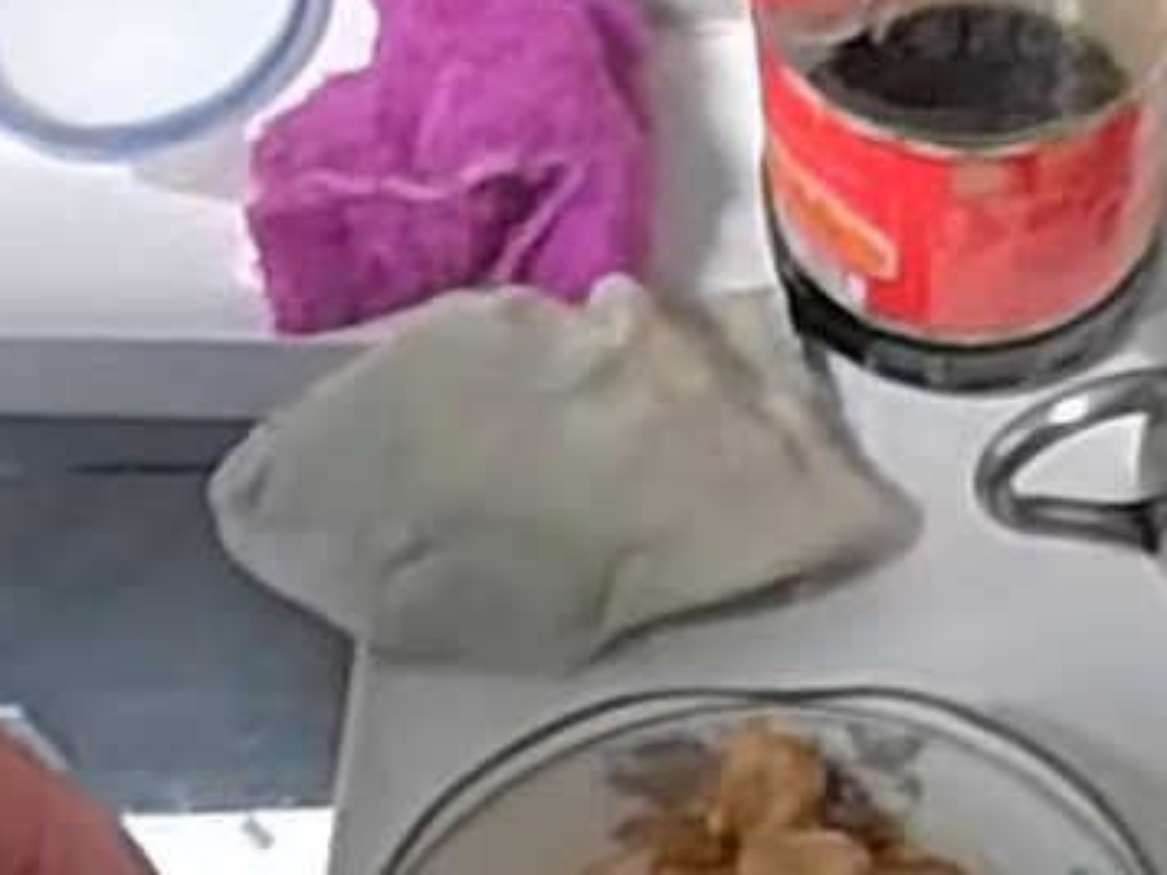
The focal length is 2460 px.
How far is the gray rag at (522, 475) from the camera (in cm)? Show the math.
Endpoints: (243, 569), (820, 371)
True span ≈ 14.2 cm
Apparent span = √((820 - 243)² + (569 - 371)²) = 610 px
Distance from the camera = focal length × true span / apparent span = 2460 × 14.2 / 610 = 57.3 cm
